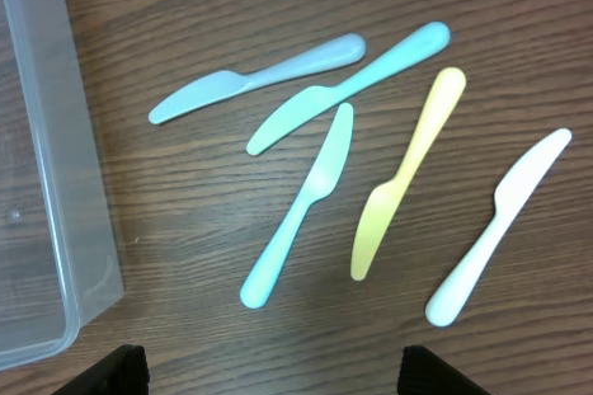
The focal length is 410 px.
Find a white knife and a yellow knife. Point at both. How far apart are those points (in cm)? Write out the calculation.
White knife: pixel (518, 183), depth ≈ 30.4 cm
Yellow knife: pixel (451, 80), depth ≈ 30.4 cm
Difference across the image ≈ 9.1 cm
Depth difference = 30.4 - 30.4 = 0.0 cm
Total distance = √(difference across the image² + depth difference²) = √(9.1² + 0.0²) = 9.1 cm
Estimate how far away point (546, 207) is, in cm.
30.7
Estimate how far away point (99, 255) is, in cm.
30.4
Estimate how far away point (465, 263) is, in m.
0.307
